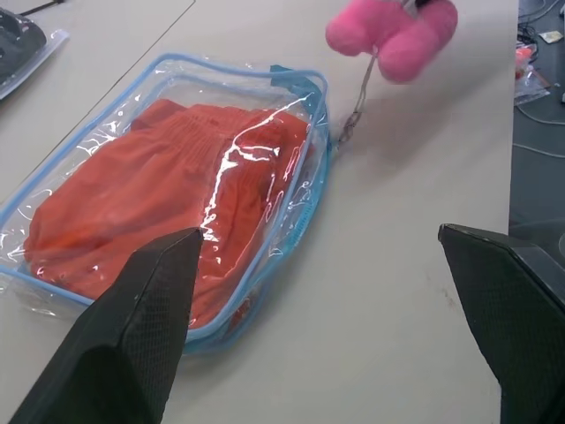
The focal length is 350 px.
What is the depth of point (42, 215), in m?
0.253
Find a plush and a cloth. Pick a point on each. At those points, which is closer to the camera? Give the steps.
Plush: at (375, 30), depth: about 22.0 cm
Cloth: at (210, 168), depth: about 26.4 cm
Comparison: 22.0 < 26.4
Closer: plush
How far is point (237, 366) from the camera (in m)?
0.211
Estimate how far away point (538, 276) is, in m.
0.064
